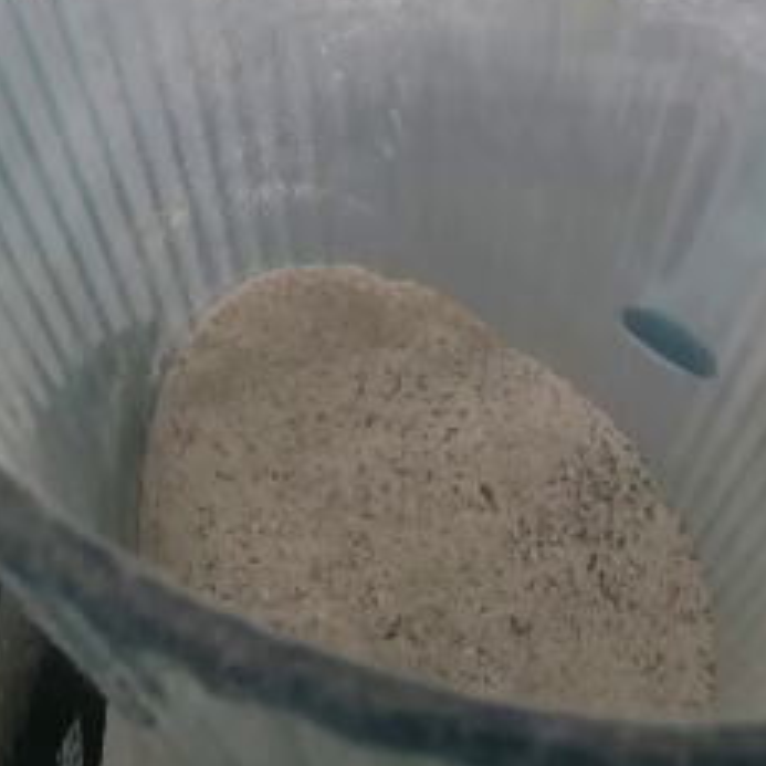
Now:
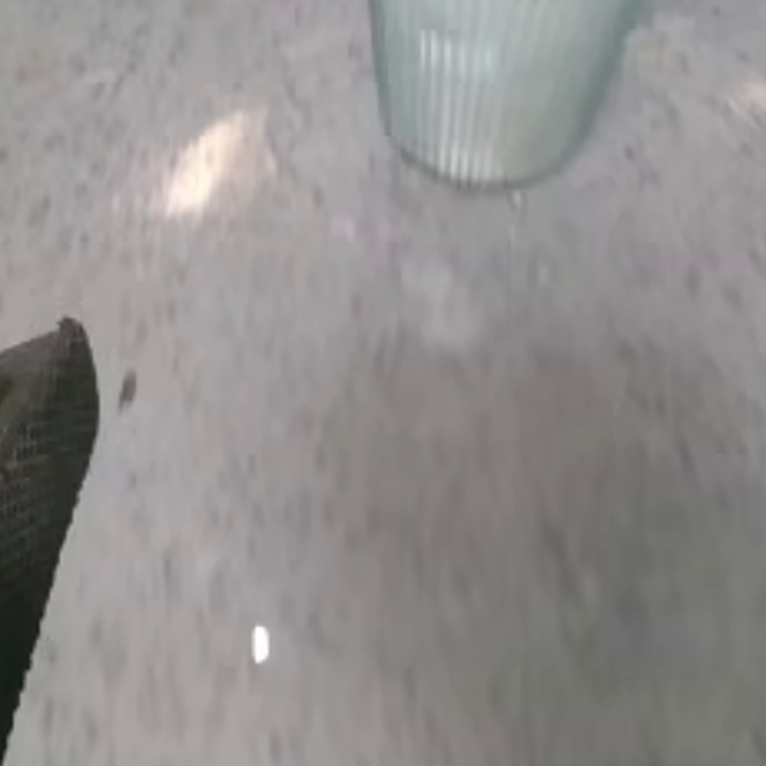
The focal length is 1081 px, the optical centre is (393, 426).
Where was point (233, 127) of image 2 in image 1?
out of view
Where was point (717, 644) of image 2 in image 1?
out of view
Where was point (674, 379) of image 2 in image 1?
out of view
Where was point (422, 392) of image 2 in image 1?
out of view
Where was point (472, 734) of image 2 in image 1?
out of view
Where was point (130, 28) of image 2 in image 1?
out of view
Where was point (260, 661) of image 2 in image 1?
out of view
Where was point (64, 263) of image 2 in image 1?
out of view
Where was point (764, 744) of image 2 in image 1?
out of view
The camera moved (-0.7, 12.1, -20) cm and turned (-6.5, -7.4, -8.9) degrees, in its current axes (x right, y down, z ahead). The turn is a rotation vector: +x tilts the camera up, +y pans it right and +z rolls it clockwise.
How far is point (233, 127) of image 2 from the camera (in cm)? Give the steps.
In image 1: out of view, so can't triangulate
Depth by eye ≈ 35.2 cm
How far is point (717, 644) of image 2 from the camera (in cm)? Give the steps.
In image 1: out of view, so can't triangulate
Depth by eye ≈ 29.4 cm
